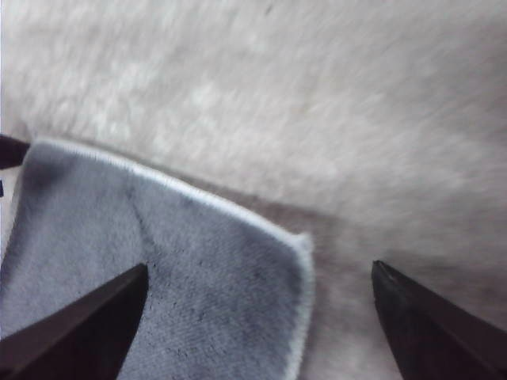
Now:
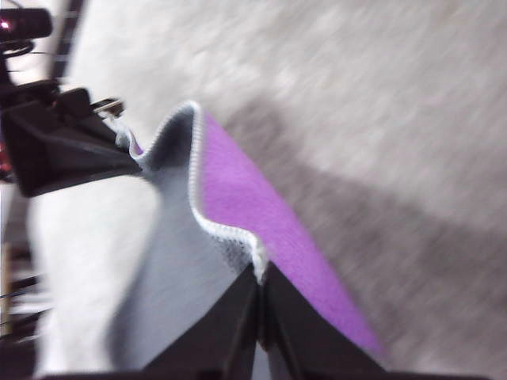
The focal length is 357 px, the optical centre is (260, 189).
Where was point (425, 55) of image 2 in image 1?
[287, 142]
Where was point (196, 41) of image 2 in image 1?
[60, 89]
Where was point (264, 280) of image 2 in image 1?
on the gripper
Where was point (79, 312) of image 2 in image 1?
out of view
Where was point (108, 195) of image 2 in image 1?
out of view
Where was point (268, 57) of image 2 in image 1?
[143, 119]
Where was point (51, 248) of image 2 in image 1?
out of view
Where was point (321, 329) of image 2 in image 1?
on the gripper
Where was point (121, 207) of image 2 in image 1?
out of view
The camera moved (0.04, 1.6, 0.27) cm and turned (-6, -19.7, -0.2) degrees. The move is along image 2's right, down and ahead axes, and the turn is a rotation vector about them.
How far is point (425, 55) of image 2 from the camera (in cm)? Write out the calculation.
Same point in image 1: (287, 142)
Lens distortion: small
Corrected for the turn = (287, 142) rotated by (6, 19.7, 0.2) degrees = (422, 97)
Disparity in y = 97 − 55 = 42 px
Pixels from centre = 97 − 189 = -92 px
Depth = (focal length × move down − pixels from centre × move ahead) ÷ disparity = (357 × 1.6 − (-92) × 0.27) ÷ 42 = (571.2 − (-24.84)) ÷ 42 = 596.04 ÷ 42 = 14.2 cm
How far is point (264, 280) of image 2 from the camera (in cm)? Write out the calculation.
Same point in image 1: it moves with the camera, so can't triangulate
Depth by eye ≈ 10.9 cm
